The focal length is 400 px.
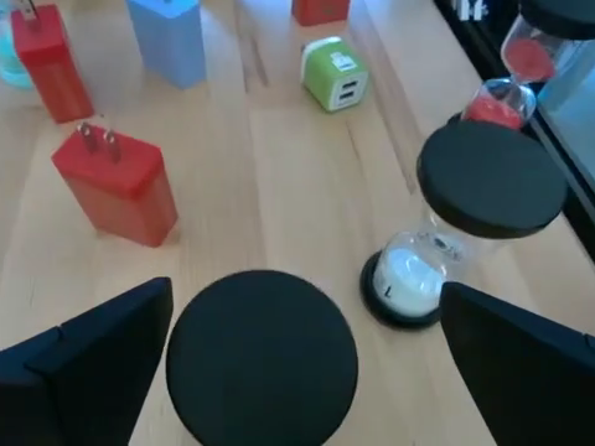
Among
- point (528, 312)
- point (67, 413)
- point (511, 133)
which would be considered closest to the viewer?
point (67, 413)

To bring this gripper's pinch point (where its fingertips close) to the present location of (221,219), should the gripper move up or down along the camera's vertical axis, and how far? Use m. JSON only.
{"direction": "up", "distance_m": 0.022}

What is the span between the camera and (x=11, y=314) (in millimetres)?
188

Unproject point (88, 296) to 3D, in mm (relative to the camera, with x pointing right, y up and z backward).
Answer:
(-108, -38, -198)

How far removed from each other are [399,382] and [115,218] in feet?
0.53

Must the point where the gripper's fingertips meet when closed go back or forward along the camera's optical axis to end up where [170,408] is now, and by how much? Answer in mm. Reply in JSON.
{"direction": "forward", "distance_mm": 64}

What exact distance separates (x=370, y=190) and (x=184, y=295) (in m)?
0.13

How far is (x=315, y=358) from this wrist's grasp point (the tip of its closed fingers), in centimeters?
1.8

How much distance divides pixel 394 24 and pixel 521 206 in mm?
290

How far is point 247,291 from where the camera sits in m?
0.10

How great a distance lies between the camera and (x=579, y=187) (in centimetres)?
26.6

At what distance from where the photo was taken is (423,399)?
189mm

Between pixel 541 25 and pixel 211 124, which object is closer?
pixel 541 25

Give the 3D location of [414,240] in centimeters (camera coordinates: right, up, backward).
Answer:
(5.5, -0.9, -19.4)

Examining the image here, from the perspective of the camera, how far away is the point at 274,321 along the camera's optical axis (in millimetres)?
101

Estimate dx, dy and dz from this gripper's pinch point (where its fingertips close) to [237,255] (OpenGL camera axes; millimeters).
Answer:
(-35, 2, -110)

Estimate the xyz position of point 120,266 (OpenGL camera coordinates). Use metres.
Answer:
(-0.095, -0.024, -0.209)

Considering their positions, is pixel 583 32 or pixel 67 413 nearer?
pixel 67 413

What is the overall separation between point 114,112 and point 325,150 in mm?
149

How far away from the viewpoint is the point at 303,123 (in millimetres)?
282

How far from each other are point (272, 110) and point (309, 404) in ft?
0.76

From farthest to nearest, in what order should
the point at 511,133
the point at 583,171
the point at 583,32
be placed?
the point at 583,171 > the point at 583,32 > the point at 511,133

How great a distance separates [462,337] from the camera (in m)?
0.10

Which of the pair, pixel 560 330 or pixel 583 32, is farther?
pixel 583 32

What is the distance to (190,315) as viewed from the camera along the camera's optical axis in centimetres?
9.9

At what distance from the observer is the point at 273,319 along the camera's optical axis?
0.331 ft
